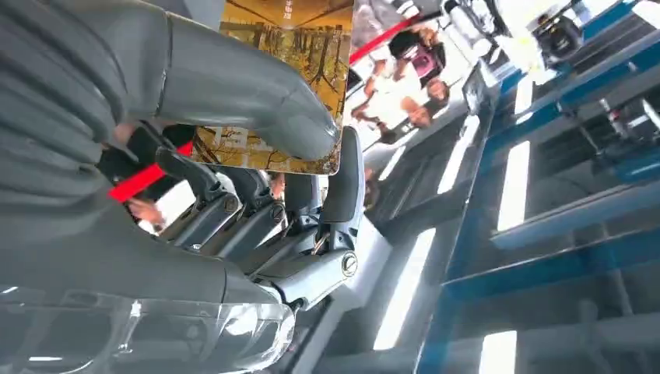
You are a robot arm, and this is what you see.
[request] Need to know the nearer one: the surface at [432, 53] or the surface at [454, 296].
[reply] the surface at [454, 296]
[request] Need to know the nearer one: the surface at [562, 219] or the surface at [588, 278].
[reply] the surface at [588, 278]
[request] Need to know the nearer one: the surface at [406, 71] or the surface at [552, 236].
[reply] the surface at [552, 236]
